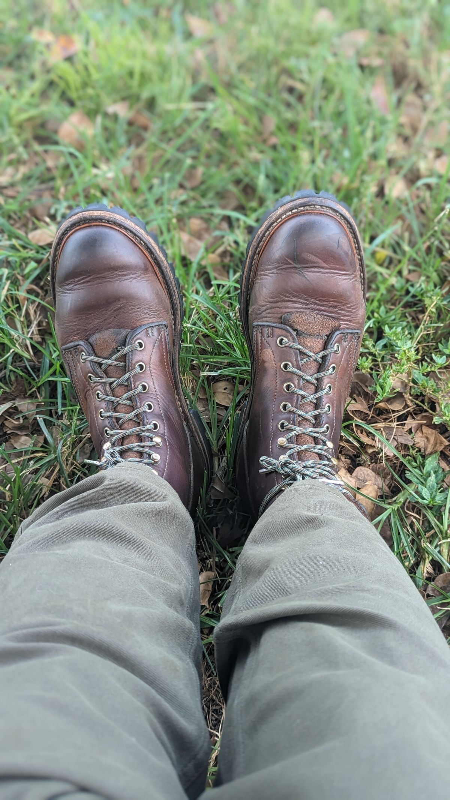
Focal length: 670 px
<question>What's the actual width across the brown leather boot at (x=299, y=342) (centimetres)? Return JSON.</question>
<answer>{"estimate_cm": 10.2}</answer>
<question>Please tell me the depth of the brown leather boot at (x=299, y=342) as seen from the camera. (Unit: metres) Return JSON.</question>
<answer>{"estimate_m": 0.605}</answer>
